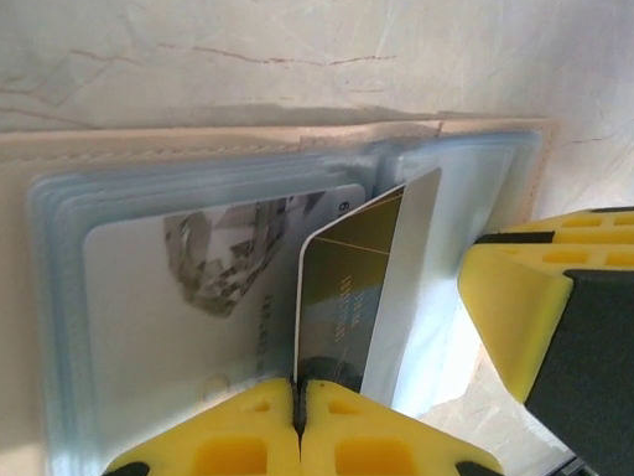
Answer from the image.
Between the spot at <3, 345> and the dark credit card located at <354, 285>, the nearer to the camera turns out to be the spot at <3, 345>.
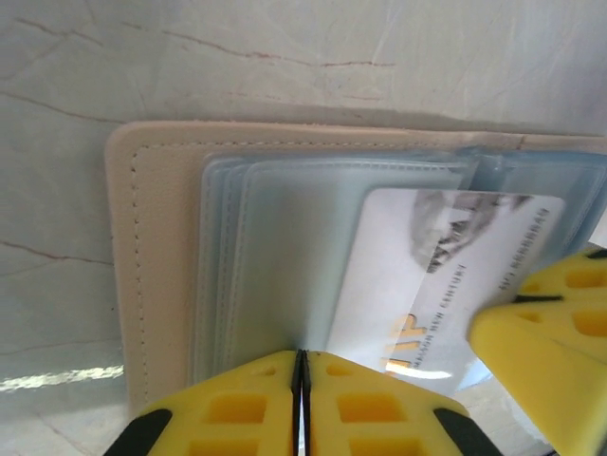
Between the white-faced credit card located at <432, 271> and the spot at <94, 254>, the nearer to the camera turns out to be the spot at <94, 254>.
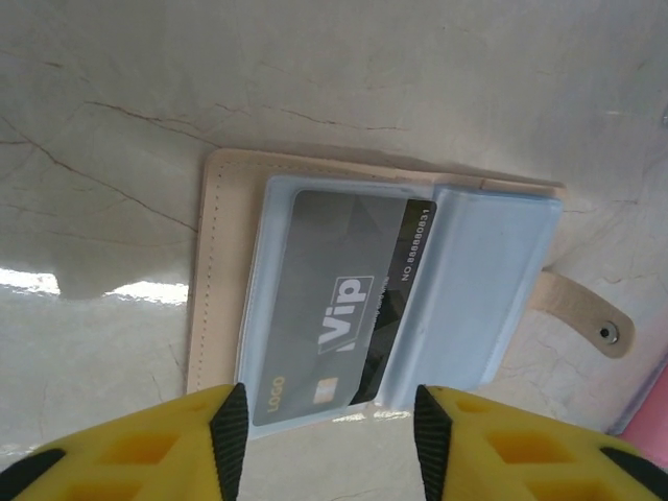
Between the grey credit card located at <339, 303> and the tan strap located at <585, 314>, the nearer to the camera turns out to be the grey credit card.
